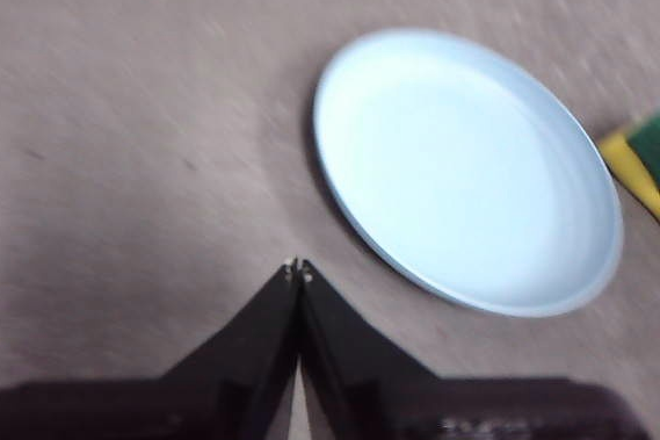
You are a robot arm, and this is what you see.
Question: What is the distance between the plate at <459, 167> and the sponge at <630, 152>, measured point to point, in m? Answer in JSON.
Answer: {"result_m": 0.145}

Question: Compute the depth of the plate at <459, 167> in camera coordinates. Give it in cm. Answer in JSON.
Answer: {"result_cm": 33.3}

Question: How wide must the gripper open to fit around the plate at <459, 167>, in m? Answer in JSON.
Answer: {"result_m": 0.197}

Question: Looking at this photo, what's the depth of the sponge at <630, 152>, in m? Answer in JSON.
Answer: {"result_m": 0.381}

